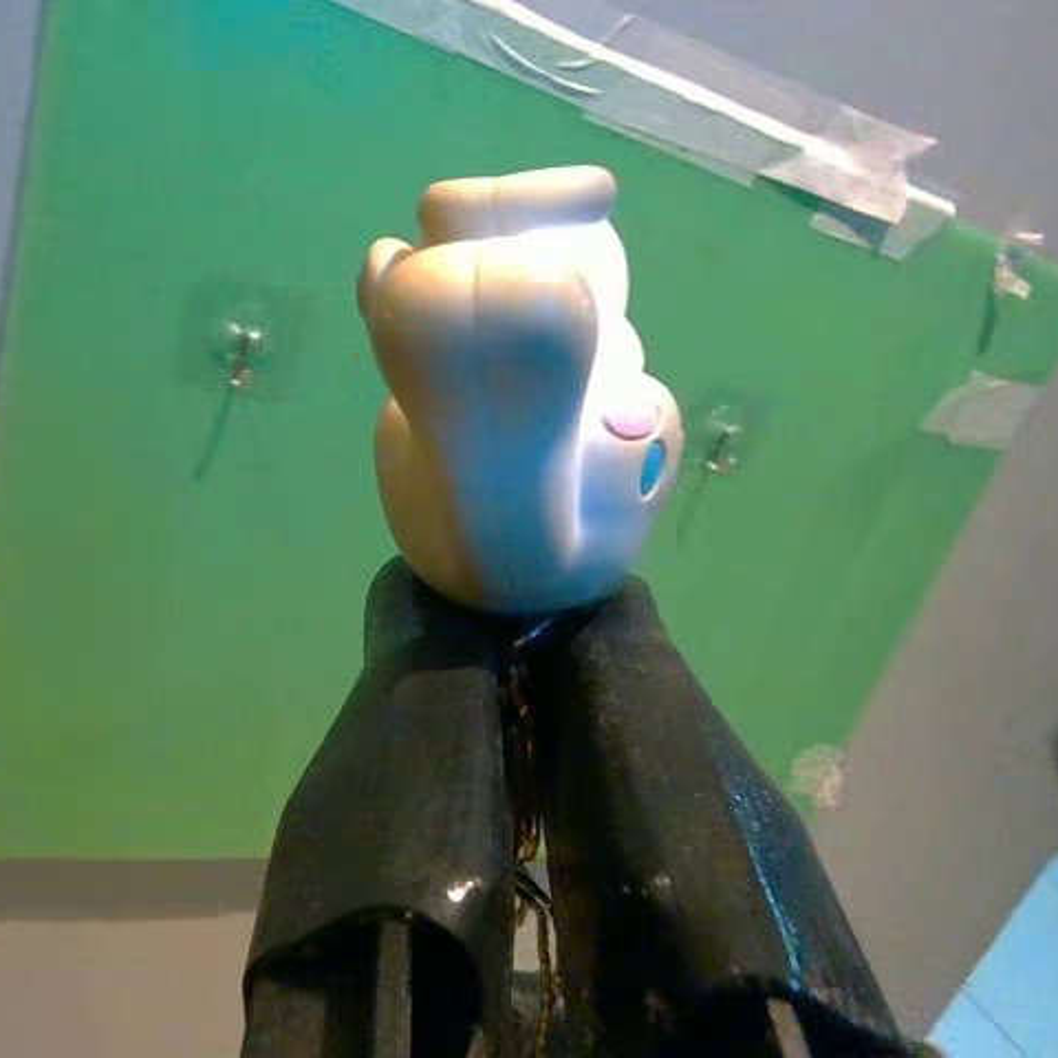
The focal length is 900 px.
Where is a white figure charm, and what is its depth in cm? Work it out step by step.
Location: (530, 441)
Edge pixels: (497, 179), (548, 608)
Apparent span = sqrt((548 - 497)^2 + (608 - 179)^2) = 432 px
Real span ≈ 3.6 cm
Depth = focal length * real span / apparent span = 900 * 3.6 / 432 = 7.5 cm
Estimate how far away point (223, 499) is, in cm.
40.7
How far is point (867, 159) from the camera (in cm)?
44.5
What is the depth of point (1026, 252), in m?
0.505
